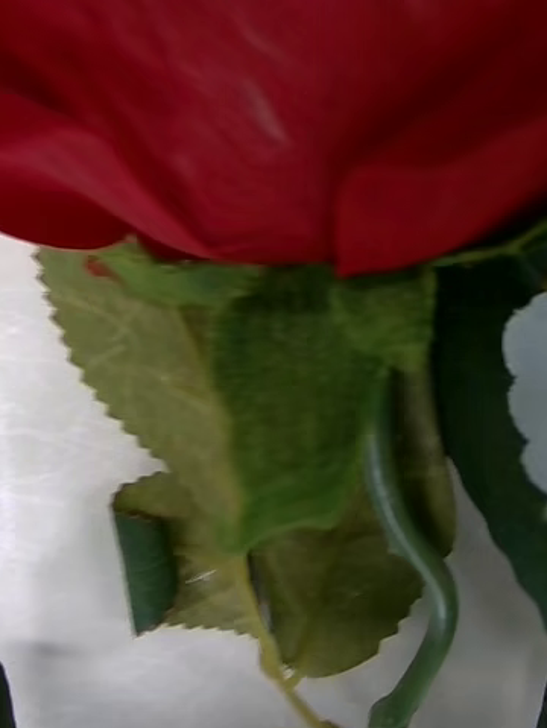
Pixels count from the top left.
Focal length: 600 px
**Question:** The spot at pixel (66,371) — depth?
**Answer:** 102 millimetres

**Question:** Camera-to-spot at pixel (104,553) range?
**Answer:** 109 millimetres

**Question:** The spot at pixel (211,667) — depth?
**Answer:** 113 millimetres

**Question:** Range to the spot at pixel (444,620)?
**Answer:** 93 millimetres

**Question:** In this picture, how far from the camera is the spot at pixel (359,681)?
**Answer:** 112 millimetres

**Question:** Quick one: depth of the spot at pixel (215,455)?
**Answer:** 98 millimetres

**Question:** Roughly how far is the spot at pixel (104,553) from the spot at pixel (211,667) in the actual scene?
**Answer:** 31 millimetres

